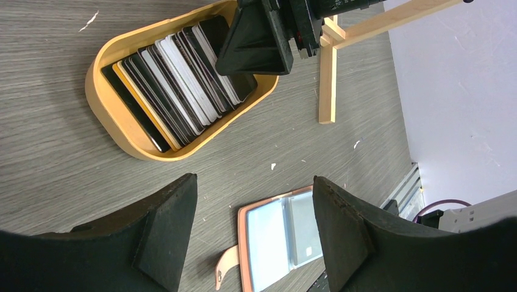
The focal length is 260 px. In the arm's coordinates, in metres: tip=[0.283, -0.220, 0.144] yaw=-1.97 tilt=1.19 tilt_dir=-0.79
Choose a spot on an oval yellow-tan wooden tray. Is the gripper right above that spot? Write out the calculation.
Oval yellow-tan wooden tray: at (96, 86)
Going straight down, the gripper lands at: (160, 183)
Gap right in the image ≈ -0.067 m
Gap up in the image ≈ 0.062 m
Image right, in the arm's axes = (cos(yaw), sin(yaw)) = (cos(-1.97), sin(-1.97)) = (-0.389, -0.921)
Image up, in the arm's axes = (-sin(yaw), cos(yaw)) = (0.921, -0.389)
Move = gap right × image right + gap up × image up = -0.067 × (-0.389, -0.921) + 0.062 × (0.921, -0.389) = (0.083, 0.038) m
Goal = tip + move = (0.283, -0.220) + (0.083, 0.038) = (0.366, -0.182) m
Length of the move = √(0.083² + 0.038²) = 0.091 m
Lined up (within 0.02 m)? 0.091 ≥ 0.02, so no
